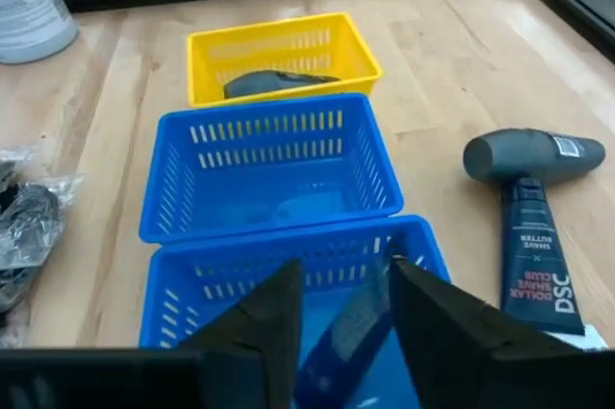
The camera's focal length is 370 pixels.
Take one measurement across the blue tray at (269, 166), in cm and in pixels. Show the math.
Real size ≈ 14.9 cm
Opposite edges: (148, 180), (385, 152)
Apparent size = √((385 − 148)² + (180 − 152)²) = 239 px
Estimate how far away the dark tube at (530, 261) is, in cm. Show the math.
Real size ≈ 3.7 cm
Opposite edges: (502, 269), (562, 253)
Apparent size = √((562 − 502)² + (269 − 253)²) = 62 px
Distance = focal length × real size ÷ apparent size = 370 × 3.7 ÷ 62 = 22.1 cm
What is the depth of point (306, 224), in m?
0.206
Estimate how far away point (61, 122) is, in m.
0.360
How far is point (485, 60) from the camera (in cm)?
39.7
